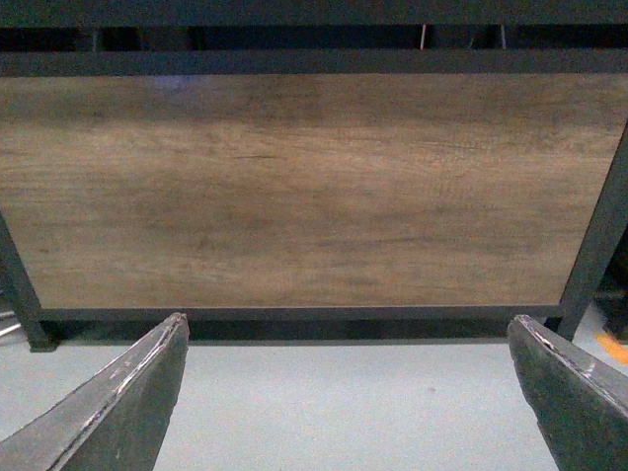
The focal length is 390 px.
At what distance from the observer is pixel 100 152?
1.836ft

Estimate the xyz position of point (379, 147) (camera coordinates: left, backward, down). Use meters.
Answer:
(-0.093, -0.558, -0.124)

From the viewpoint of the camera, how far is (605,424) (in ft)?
0.230

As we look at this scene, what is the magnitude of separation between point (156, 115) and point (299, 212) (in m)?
0.244

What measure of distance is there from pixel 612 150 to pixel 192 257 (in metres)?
0.656

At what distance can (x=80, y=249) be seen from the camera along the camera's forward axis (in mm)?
642

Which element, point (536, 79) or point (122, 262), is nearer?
point (536, 79)

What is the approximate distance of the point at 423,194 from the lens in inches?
23.35

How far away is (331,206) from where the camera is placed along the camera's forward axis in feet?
1.984

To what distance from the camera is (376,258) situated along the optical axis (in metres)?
0.654

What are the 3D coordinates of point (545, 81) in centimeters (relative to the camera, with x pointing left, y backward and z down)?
(-30.4, -51.5, -20.2)

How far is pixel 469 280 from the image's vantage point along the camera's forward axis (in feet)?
2.222

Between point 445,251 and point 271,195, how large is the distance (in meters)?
0.299

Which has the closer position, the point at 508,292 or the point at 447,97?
the point at 447,97

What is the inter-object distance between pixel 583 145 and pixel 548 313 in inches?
12.38

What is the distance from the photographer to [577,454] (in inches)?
3.04

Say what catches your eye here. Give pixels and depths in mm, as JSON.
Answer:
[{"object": "panel", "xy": [302, 187], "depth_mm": 588}]
